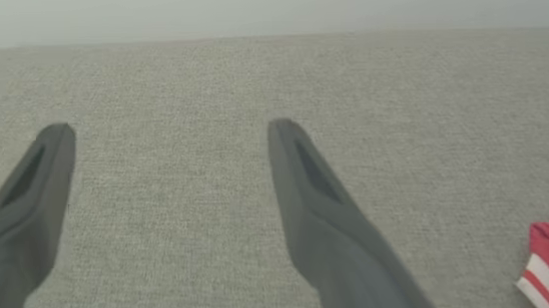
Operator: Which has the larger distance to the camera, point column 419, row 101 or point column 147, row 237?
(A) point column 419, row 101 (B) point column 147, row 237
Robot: (A)
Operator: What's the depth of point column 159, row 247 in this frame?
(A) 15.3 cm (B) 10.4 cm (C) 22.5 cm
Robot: (C)
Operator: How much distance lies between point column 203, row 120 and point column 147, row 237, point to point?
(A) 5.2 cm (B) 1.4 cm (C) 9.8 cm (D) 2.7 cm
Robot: (C)
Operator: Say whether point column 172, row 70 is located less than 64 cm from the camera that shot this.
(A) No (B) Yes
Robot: (B)
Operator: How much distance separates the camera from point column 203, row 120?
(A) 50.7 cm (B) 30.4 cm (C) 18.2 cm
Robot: (B)
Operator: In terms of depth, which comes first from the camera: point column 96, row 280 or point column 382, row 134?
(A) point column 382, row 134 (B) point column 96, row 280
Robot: (B)
